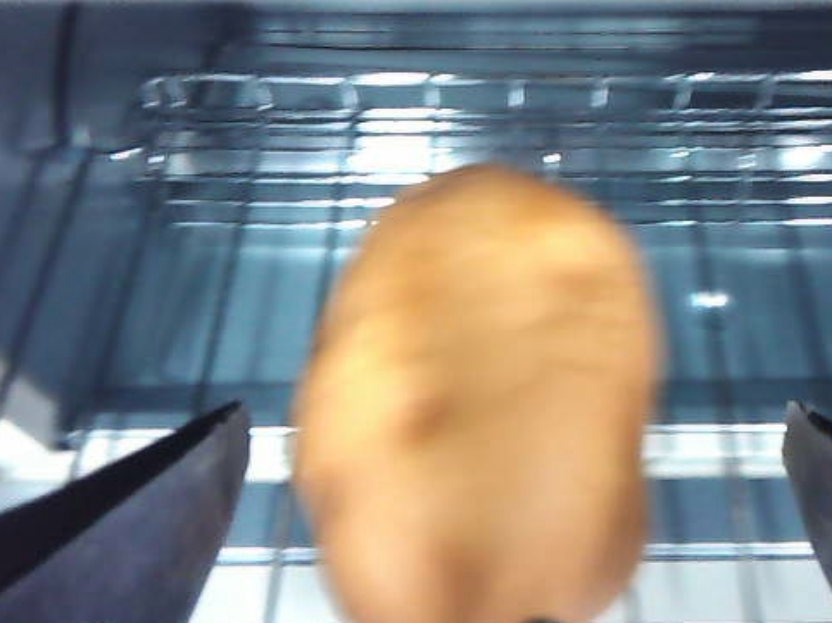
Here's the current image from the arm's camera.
Query: I'm trying to aim at the potato at column 485, row 413 — tell me the sideways and up/down shift. (in cm)
Result: Left 0.8 cm, then up 0.0 cm
